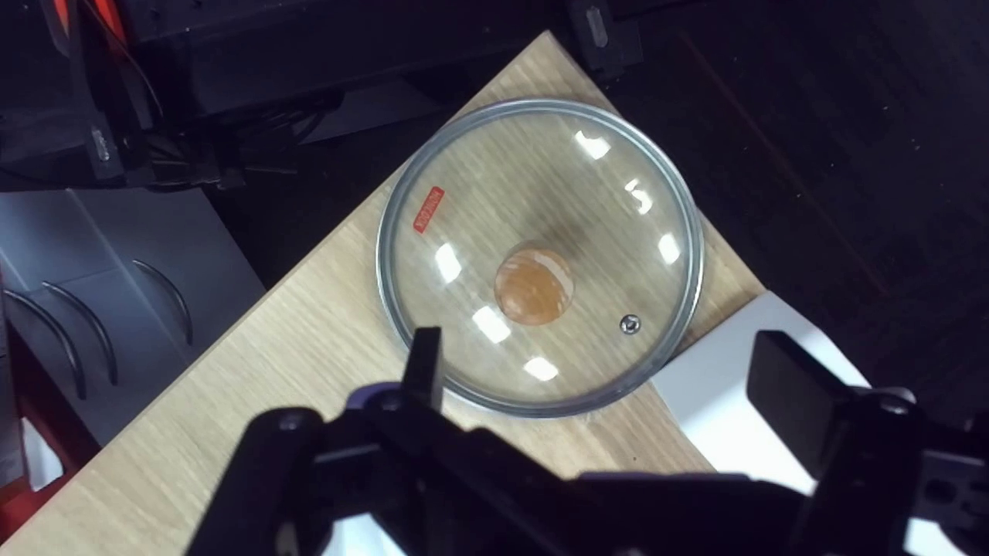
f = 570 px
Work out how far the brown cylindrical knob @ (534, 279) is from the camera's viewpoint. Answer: I'd estimate 25.8 cm.
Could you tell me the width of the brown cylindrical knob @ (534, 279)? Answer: Approximately 3.6 cm.
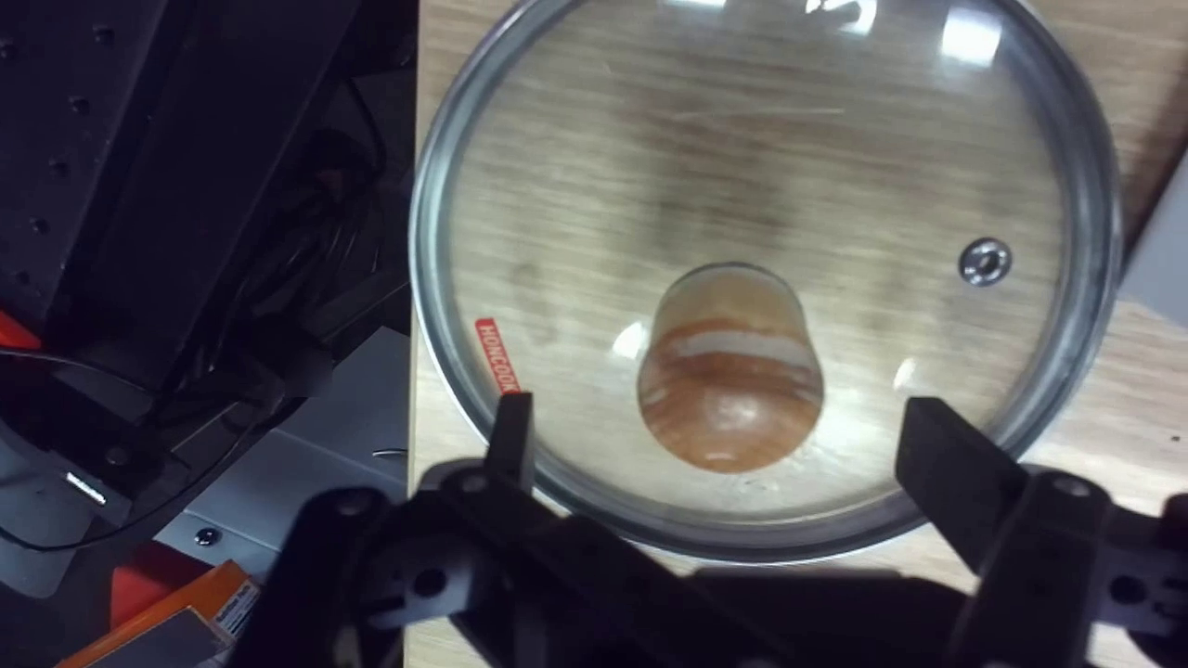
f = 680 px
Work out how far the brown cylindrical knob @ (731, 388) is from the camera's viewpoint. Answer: I'd estimate 11.9 cm.
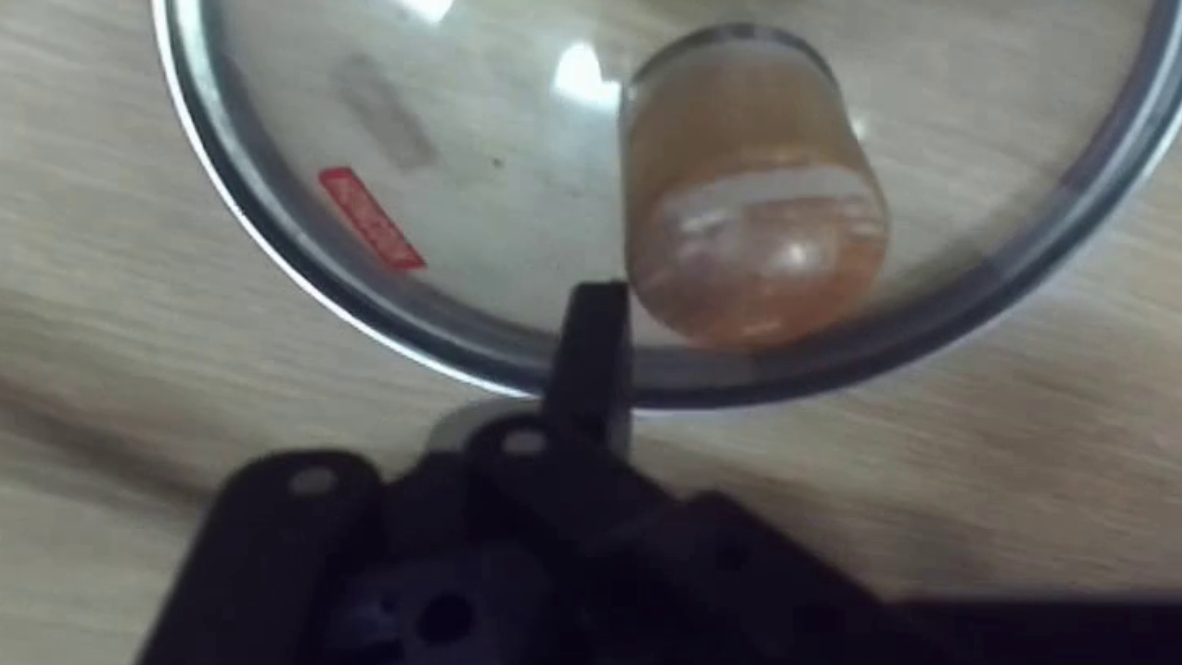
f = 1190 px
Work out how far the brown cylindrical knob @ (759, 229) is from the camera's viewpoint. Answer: I'd estimate 17.5 cm.
